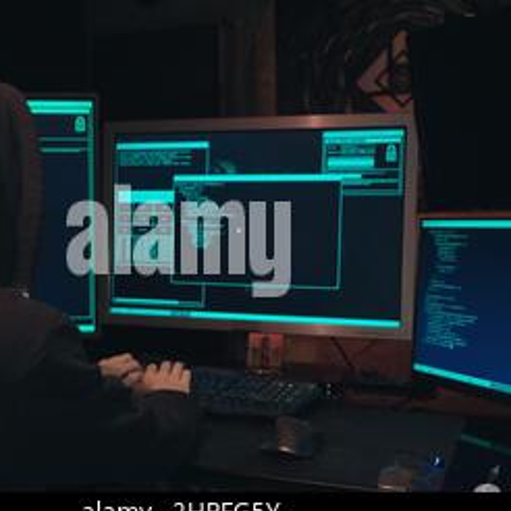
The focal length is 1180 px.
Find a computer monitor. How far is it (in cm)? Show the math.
Position in the image: (264, 173)
Opposite edges: (115, 223), (414, 227)
Span in the image = sqrt((414 - 115)^2 + (227 - 223)^2) = 299 px
Actual span: about 53.2 cm
Depth = focal length * actual span / span in the image = 1180 * 53.2 / 299 = 210.0 cm
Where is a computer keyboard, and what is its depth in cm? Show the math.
Position in the image: (250, 393)
Opposite edges: (192, 387), (316, 399)
Span in the image = sqrt((316 - 192)^2 + (399 - 387)^2) = 125 px
Actual span: about 20.3 cm
Depth = focal length * actual span / span in the image = 1180 * 20.3 / 125 = 191.6 cm
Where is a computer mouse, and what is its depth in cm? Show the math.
Position in the image: (293, 439)
Opposite edges: (262, 445), (316, 439)
Span in the image = sqrt((316 - 262)^2 + (445 - 439)^2) = 54 px
Actual span: about 7.8 cm
Depth = focal length * actual span / span in the image = 1180 * 7.8 / 54 = 170.4 cm
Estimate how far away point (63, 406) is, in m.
1.568
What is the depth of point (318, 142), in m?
2.071
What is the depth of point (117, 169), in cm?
221.4
